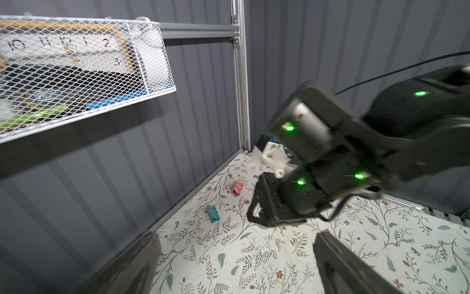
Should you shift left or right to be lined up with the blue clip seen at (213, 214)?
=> left
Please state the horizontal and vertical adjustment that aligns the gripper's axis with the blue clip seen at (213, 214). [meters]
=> left by 0.063 m, down by 0.291 m
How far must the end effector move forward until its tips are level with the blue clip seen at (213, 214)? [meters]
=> 0.279 m
